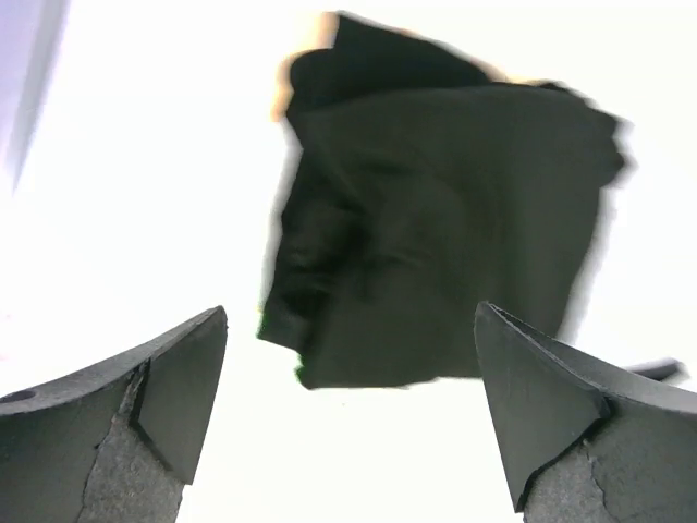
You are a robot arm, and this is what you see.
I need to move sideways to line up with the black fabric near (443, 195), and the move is 66 mm right.
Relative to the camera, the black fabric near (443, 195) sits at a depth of 307 mm.
